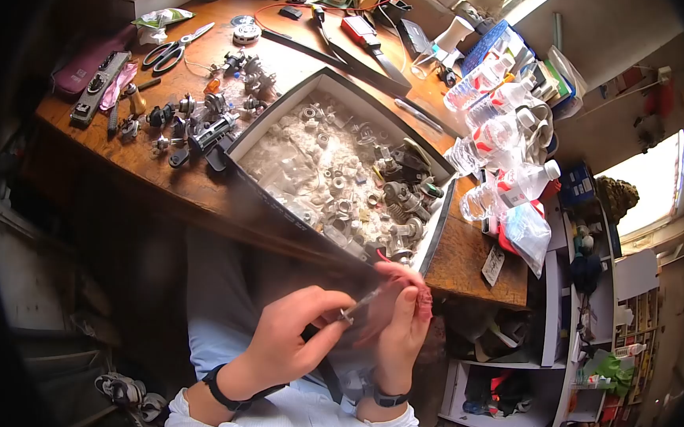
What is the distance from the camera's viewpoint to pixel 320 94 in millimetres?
404

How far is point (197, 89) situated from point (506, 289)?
77.9cm

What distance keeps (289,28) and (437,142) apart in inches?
17.70

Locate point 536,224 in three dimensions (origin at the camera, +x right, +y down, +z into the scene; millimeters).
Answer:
(491, 31, 473)

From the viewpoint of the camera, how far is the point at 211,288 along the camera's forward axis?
1.503ft

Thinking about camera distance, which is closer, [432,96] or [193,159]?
[193,159]

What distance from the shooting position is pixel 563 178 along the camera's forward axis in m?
0.820

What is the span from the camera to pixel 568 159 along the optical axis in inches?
30.26

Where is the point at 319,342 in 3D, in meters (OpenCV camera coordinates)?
(-0.023, 0.121, 0.206)

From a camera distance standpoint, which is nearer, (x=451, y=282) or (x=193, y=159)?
(x=193, y=159)

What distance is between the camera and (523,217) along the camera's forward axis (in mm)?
454

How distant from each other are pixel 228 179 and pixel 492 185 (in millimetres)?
491

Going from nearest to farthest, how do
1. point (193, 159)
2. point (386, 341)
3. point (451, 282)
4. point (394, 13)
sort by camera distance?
point (386, 341) < point (193, 159) < point (451, 282) < point (394, 13)

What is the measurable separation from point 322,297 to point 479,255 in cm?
40.1

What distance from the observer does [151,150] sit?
0.277m

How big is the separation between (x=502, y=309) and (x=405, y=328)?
128.5 cm

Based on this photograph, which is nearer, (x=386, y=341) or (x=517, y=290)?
(x=386, y=341)

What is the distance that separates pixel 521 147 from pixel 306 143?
0.619 metres

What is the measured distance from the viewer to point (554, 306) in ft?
2.524

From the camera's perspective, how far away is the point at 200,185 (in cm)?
29.9

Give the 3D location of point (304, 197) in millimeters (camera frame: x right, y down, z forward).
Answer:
(-54, -23, 347)

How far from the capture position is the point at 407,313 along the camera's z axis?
221 millimetres

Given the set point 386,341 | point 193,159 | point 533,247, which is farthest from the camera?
point 533,247
